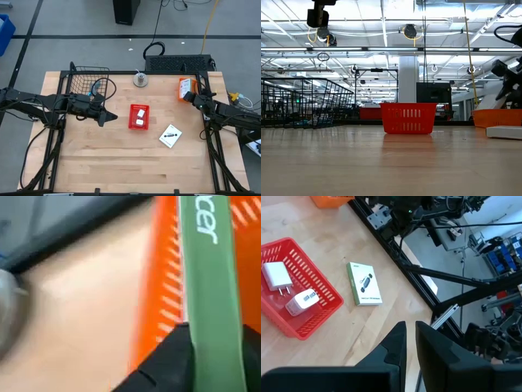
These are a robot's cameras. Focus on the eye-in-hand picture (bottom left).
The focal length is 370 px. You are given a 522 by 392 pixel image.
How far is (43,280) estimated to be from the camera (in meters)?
0.371

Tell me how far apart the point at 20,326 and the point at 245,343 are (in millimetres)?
295

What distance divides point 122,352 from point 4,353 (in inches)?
5.84

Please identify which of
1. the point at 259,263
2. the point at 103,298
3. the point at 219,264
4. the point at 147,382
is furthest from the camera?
the point at 103,298

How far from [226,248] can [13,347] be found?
295 millimetres

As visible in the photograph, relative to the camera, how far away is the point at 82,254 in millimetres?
342

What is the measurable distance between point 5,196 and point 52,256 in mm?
2972

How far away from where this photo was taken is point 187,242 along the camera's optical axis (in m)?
0.100

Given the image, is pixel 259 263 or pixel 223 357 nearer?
pixel 223 357

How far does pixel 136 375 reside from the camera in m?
0.074

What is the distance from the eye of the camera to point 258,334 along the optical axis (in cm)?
9.3

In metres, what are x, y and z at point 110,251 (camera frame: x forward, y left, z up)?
(0.314, 0.016, 0.036)

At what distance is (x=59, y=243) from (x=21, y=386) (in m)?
0.139

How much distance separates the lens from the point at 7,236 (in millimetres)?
2758

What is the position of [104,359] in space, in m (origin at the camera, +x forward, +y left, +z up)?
(0.262, 0.017, -0.045)

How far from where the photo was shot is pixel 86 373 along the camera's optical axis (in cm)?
27.0

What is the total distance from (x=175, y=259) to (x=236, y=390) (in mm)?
114

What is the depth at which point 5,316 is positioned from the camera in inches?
13.71

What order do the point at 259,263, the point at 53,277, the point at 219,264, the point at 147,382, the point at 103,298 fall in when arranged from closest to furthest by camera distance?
the point at 147,382
the point at 219,264
the point at 259,263
the point at 103,298
the point at 53,277

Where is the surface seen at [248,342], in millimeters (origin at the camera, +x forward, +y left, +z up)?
(86, -29, -12)

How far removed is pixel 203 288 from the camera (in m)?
0.094

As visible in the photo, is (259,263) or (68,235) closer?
(259,263)

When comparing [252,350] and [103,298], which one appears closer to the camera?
[252,350]
